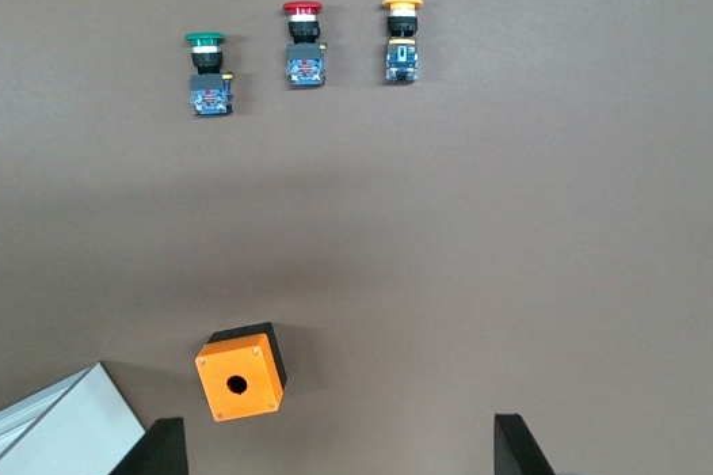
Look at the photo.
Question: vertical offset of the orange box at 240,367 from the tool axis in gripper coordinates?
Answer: Down 123 millimetres.

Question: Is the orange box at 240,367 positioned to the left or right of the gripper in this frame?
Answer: Left.

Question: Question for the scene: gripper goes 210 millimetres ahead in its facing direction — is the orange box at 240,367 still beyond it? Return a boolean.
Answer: True

